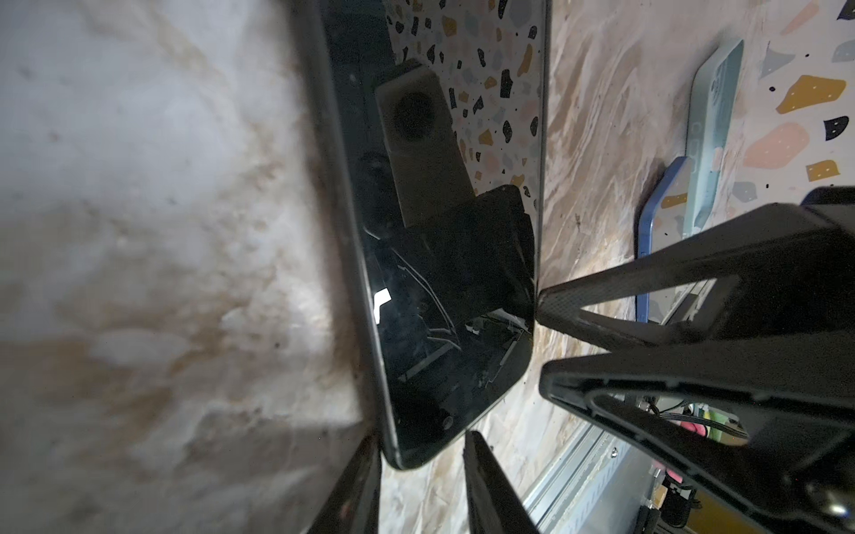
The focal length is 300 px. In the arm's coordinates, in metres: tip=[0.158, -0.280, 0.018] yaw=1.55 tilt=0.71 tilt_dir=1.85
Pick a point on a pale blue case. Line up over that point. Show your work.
Pale blue case: pixel (713, 139)
Where the gripper would land: (416, 452)
Offset right in the image ≈ 0.305 m
Offset up in the image ≈ 0.113 m
Image right, in the arm's axes = (cos(yaw), sin(yaw)) = (cos(1.55), sin(1.55)) = (0.021, 1.000)
Image up, in the arm's axes = (-sin(yaw), cos(yaw)) = (-1.000, 0.021)
Move = offset right · image right + offset up · image up = 0.305 · (0.021, 1.000) + 0.113 · (-1.000, 0.021) = (-0.107, 0.307) m
Target = tip + move = (0.158, -0.280) + (-0.107, 0.307) = (0.051, 0.027) m
Length of the move = √((-0.107)² + 0.307²) = 0.325 m
Lined up before moving (within 0.02 m)? 0.325 ≥ 0.02, so no
